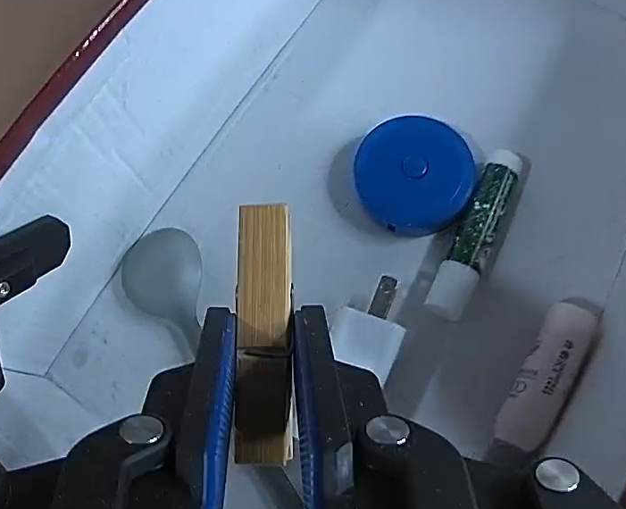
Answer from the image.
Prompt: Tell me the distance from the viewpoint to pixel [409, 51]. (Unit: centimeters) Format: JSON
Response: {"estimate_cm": 24.8}

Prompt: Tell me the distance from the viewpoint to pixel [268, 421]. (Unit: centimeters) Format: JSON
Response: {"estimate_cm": 11.5}

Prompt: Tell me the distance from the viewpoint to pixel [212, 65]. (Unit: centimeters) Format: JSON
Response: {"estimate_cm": 21.1}

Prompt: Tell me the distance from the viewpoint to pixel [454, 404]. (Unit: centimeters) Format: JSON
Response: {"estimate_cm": 19.9}

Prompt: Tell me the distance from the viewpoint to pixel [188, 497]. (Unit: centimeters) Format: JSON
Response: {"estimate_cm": 6.9}

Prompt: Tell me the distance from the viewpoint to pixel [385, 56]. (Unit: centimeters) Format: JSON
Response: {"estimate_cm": 24.8}

